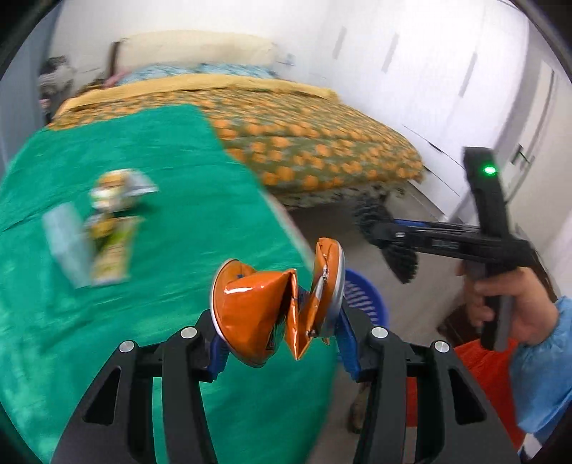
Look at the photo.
- I'm trying to figure out if the surface at column 238, row 65 or the surface at column 138, row 270 is closer to the camera. Which?
Options: the surface at column 238, row 65 | the surface at column 138, row 270
- the surface at column 138, row 270
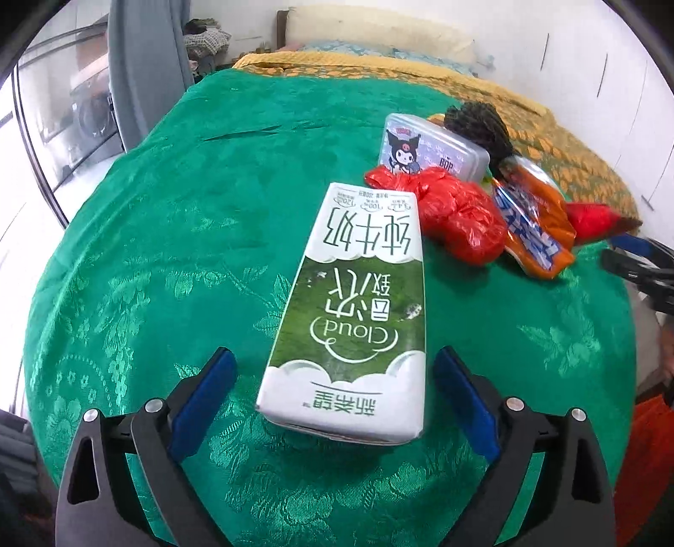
- I'm trying to figure out if the surface at column 400, row 484 or the surface at column 156, row 188 is closer to the camera. Which?
Options: the surface at column 400, row 484 | the surface at column 156, row 188
- the surface at column 400, row 484
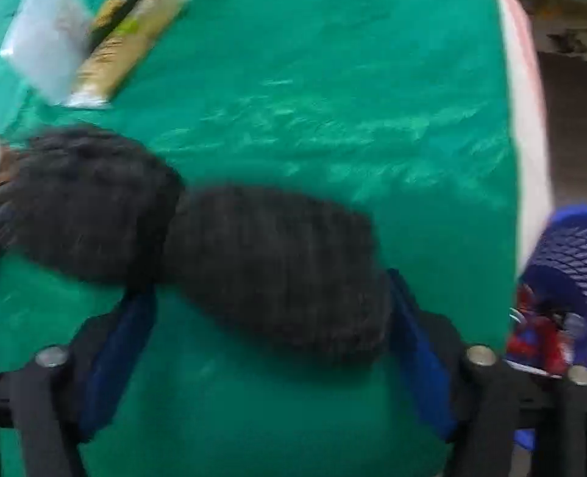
- I'm trying to figure out if the surface at column 126, row 203 or the surface at column 53, row 107 is closer to the camera. Which?
Options: the surface at column 53, row 107 | the surface at column 126, row 203
- the surface at column 126, row 203
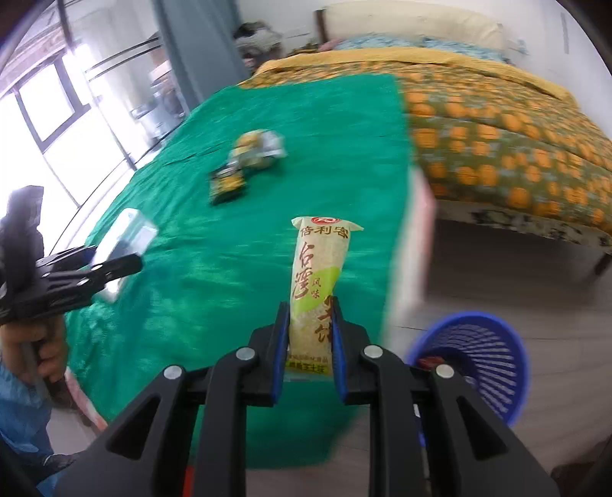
- I'm trying to figure out if the surface at column 306, row 127 or the surface at column 412, row 392 is closer to the camera. Which?
Options: the surface at column 306, row 127 | the surface at column 412, row 392
- the surface at column 412, row 392
